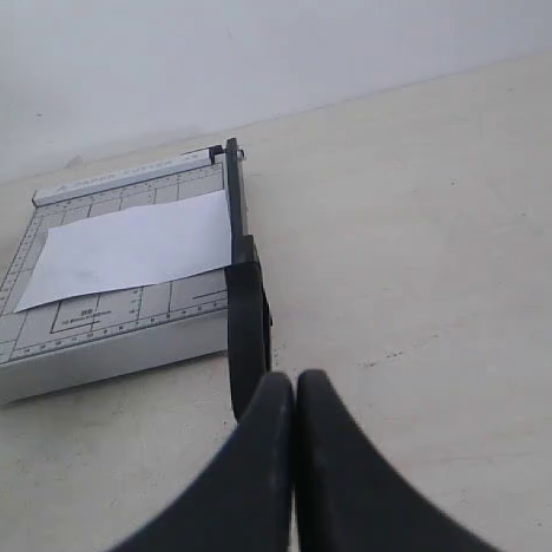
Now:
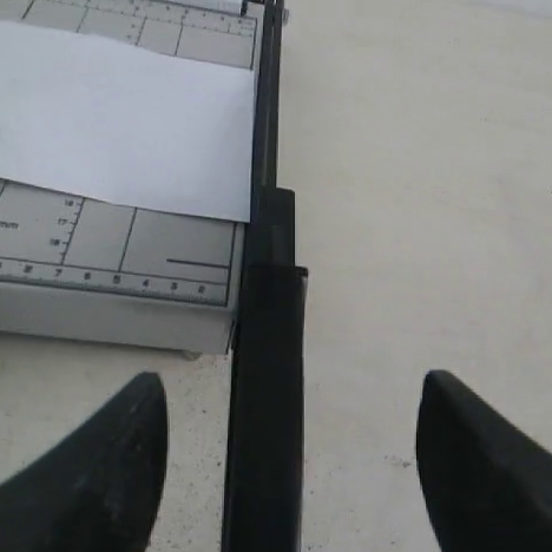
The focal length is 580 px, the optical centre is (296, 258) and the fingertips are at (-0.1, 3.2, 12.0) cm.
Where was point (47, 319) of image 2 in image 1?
[140, 355]
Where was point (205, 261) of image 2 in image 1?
[214, 291]
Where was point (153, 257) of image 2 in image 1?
[185, 299]
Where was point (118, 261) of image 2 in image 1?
[167, 308]
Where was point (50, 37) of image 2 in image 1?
[105, 218]
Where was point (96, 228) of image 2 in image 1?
[152, 297]
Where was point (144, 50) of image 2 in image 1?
[158, 204]
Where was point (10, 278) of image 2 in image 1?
[112, 334]
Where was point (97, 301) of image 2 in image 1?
[160, 330]
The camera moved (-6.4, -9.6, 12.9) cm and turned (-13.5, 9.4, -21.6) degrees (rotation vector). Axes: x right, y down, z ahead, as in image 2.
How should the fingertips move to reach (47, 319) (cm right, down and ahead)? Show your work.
In image 1: (140, 355)
Lens distortion: small
Without the rotation = (140, 355) rotated by (13.5, -9.4, 21.6) degrees = (33, 135)
Parallax in y = 135 - 319 = -184 px
Pixels from centre = 135 - 258 = -123 px
Depth = (focal length × move down - pixels from centre × move ahead) / parallax = (580 × (-9.6) - (-123) × 12.9) / (-184) = (-5568 - (-1586.7)) / (-184) = -3981.3 / (-184) = 21.6 cm
Right of the camera = (x - centre x) × depth / focal length = (47 - 296) × 21.6 / 580 = -9.3 cm
Down from the camera = (y - centre y) × depth / focal length = (319 - 258) × 21.6 / 580 = 2.3 cm
From the fingertips = (right, down, depth) - fingertips = (-9.3, 2.3, 21.6) - (-0.1, 3.2, 12.0) = (-9.2, -0.9, 9.6) cm
Is that point where the fingertips would close? no
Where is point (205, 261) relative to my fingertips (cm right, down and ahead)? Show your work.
In image 1: (214, 291)
Lens distortion: small
Without the rotation = (214, 291) rotated by (13.5, -9.4, 21.6) degrees = (132, 101)
Parallax in y = 101 - 261 = -160 px
Pixels from centre = 101 - 258 = -157 px
Depth = (focal length × move down - pixels from centre × move ahead) / parallax = (580 × (-9.6) - (-157) × 12.9) / (-160) = (-5568 - (-2025.3)) / (-160) = -3542.7 / (-160) = 22.1 cm
Right of the camera = (x - centre x) × depth / focal length = (205 - 296) × 22.1 / 580 = -3.5 cm
Down from the camera = (y - centre y) × depth / focal length = (261 - 258) × 22.1 / 580 = 0.1 cm
From the fingertips = (right, down, depth) - fingertips = (-3.5, 0.1, 22.1) - (-0.1, 3.2, 12.0) = (-3.4, -3.1, 10.1) cm
Is that point where the fingertips would close? no
